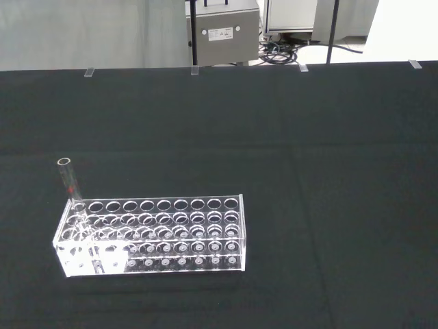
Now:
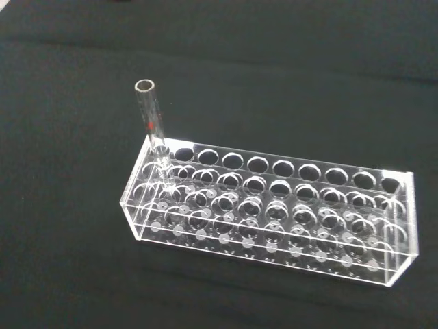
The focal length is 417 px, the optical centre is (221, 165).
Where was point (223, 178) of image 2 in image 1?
[124, 218]
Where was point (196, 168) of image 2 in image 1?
[105, 214]
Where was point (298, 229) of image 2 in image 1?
[180, 243]
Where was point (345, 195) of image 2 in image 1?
[206, 216]
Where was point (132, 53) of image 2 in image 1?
[52, 154]
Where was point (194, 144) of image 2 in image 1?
[103, 200]
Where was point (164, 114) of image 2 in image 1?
[81, 191]
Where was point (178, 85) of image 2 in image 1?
[90, 171]
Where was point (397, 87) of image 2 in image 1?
[242, 152]
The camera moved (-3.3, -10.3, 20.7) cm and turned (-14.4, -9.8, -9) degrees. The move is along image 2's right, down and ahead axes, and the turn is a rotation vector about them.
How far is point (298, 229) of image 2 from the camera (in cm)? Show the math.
Same point in image 1: (180, 243)
Lens distortion: small
Corrected for the turn = (180, 243) rotated by (14.4, 9.8, 9) degrees = (248, 136)
Parallax in y = 136 - 229 = -93 px
Pixels from centre = 136 - 165 = -29 px
Depth = (focal length × move down - pixels from centre × move ahead) / parallax = (417 × (-10.3) - (-29) × 20.7) / (-93) = (-4295.1 - (-600.3)) / (-93) = -3694.8 / (-93) = 39.7 cm
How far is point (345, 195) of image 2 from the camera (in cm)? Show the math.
Same point in image 1: (206, 216)
Lens distortion: small
Corrected for the turn = (206, 216) rotated by (14.4, 9.8, 9) degrees = (278, 113)
Parallax in y = 113 - 195 = -82 px
Pixels from centre = 113 - 165 = -52 px
Depth = (focal length × move down - pixels from centre × move ahead) / parallax = (417 × (-10.3) - (-52) × 20.7) / (-82) = (-4295.1 - (-1076.4)) / (-82) = -3218.7 / (-82) = 39.3 cm
